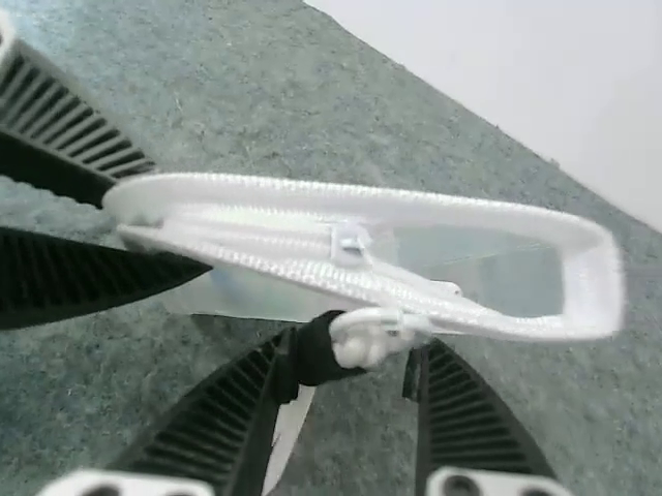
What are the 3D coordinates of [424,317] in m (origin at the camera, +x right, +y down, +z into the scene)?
(0.019, 0.016, 0.107)

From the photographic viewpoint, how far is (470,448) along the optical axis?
0.281 ft

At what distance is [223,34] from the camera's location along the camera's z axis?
19.92 inches

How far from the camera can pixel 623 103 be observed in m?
0.472

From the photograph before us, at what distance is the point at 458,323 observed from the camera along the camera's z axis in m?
0.112

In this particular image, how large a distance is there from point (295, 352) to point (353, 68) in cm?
47.7

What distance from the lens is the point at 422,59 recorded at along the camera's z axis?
0.561 metres

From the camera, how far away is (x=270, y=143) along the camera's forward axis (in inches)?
16.56

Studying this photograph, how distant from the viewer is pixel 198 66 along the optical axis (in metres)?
0.459

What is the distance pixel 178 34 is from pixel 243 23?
3.20 inches

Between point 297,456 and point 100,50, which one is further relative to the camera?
point 100,50

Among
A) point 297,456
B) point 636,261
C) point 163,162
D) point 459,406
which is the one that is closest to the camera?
point 459,406

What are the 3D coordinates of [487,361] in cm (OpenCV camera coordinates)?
(11.0, 8.4, 34.9)

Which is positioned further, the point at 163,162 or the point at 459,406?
the point at 163,162

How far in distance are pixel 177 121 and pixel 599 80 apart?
0.412 meters

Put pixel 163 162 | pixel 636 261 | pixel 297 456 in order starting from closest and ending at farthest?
pixel 297 456
pixel 163 162
pixel 636 261

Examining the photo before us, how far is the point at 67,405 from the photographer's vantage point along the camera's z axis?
245 millimetres

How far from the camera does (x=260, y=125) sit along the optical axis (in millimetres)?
431

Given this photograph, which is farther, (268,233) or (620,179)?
(620,179)

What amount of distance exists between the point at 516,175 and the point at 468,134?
0.070 m

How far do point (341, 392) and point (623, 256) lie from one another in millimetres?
345

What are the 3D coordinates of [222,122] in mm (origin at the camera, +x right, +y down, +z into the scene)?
(-106, -114, 420)

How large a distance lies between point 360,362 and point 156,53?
447mm
